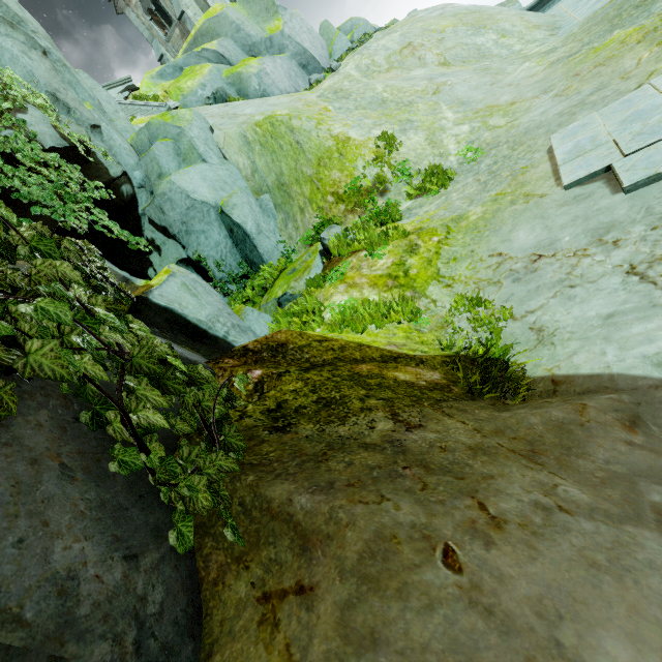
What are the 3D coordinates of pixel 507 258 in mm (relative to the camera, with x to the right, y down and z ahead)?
(2972, -1229, 5578)

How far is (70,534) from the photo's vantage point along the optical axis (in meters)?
1.04

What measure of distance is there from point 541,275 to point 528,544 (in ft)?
14.3

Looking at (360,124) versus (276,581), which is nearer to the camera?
(276,581)

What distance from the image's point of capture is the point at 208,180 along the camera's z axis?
11250 millimetres

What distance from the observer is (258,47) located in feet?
70.7

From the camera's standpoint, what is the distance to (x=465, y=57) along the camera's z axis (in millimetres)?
15578

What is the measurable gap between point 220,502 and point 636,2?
632 inches

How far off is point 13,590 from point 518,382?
4.04m

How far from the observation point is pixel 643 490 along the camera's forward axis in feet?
6.80

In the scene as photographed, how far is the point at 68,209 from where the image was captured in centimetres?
680

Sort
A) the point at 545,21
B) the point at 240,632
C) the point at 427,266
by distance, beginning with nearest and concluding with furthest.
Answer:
the point at 240,632, the point at 427,266, the point at 545,21

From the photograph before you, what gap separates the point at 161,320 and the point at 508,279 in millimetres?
5303

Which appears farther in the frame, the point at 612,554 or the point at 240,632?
the point at 612,554

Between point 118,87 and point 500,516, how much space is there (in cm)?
3006

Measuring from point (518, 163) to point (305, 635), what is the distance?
29.5 ft

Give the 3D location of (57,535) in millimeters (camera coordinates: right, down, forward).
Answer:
(-832, 621, 1007)

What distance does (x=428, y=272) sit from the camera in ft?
20.7

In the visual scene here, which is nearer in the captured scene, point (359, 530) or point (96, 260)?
point (359, 530)

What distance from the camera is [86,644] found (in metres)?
0.89

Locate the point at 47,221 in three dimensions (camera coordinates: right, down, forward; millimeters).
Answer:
(-6635, -2550, 7734)

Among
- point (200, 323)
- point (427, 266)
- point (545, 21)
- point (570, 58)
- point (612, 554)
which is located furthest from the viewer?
point (545, 21)

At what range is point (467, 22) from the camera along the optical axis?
658 inches
